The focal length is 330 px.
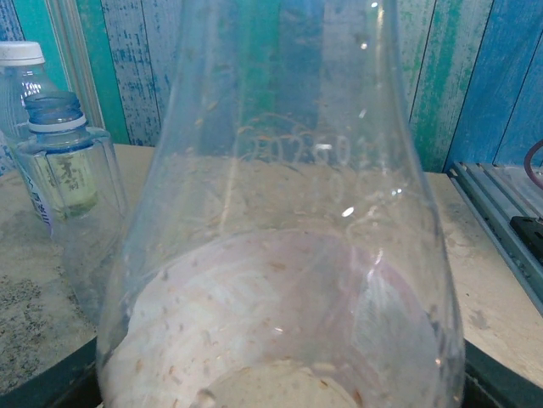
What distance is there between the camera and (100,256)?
0.24 metres

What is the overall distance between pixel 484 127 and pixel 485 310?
40.1 centimetres

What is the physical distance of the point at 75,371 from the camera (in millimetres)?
62

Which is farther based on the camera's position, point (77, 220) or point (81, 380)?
point (77, 220)

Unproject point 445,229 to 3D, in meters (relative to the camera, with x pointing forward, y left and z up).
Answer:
(0.415, -0.217, -0.031)

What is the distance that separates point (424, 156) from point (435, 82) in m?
0.13

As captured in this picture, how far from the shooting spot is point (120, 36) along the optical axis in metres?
0.61

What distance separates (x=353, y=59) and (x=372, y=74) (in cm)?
5.0

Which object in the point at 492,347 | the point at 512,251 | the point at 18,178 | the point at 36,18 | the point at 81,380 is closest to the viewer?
the point at 81,380

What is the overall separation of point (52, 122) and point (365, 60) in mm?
447

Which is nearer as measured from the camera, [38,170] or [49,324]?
[38,170]

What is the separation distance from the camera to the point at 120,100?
2.226 ft

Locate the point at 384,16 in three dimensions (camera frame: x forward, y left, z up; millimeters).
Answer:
(509, -173, 291)

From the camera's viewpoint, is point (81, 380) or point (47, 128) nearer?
point (81, 380)

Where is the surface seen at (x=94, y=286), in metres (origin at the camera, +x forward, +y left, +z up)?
(0.252, 0.137, -0.062)

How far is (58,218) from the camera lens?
0.710 ft

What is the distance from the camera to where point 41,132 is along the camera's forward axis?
19.8cm

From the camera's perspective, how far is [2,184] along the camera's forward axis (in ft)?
1.61

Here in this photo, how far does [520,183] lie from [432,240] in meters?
0.28

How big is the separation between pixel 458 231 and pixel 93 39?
2.317ft

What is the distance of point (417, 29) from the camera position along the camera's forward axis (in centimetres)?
51.6

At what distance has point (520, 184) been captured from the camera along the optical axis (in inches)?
21.06

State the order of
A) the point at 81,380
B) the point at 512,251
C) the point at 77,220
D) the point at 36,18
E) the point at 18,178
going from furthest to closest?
the point at 36,18, the point at 18,178, the point at 512,251, the point at 77,220, the point at 81,380
